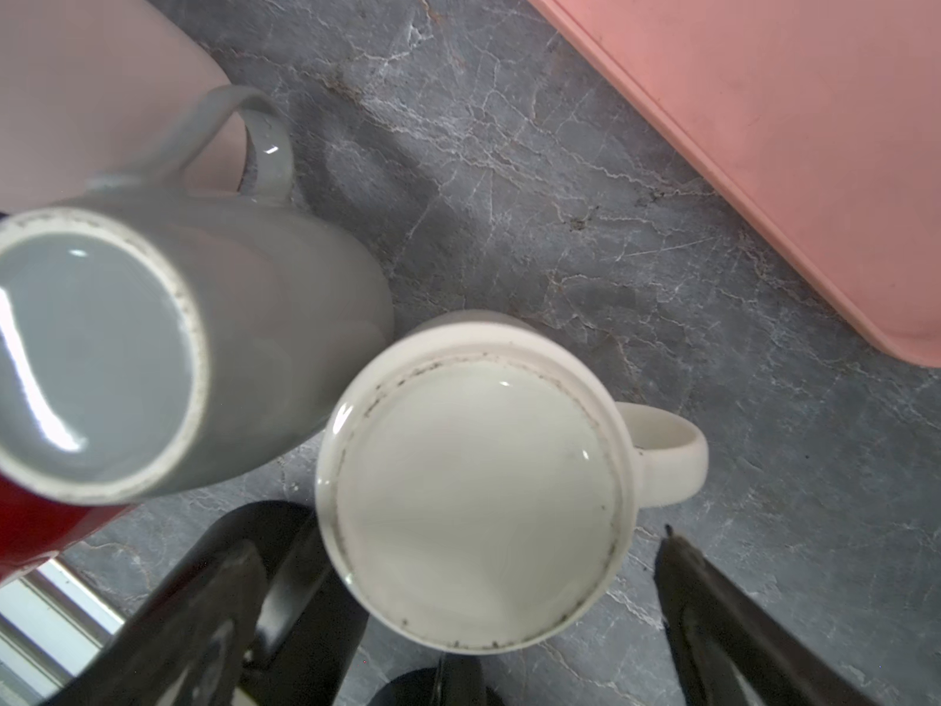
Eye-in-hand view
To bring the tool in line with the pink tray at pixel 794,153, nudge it right.
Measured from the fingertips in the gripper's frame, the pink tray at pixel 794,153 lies 136 mm to the right, 78 mm up and 110 mm forward.
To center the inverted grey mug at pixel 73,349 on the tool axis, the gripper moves 72 mm to the left and 52 mm up.
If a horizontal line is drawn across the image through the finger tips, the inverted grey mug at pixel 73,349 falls above it.
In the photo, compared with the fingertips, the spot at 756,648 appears lower.
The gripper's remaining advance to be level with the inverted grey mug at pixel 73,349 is 6 mm.
